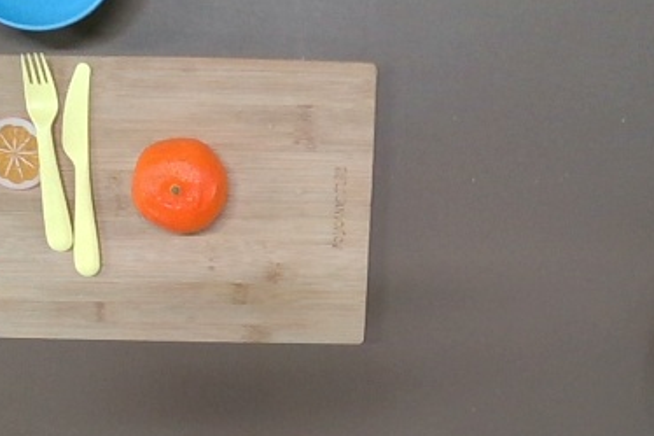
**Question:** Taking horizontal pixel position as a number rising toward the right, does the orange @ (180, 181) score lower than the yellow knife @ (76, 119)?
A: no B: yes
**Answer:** A

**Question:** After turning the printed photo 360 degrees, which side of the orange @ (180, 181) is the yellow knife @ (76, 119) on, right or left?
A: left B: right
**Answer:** A

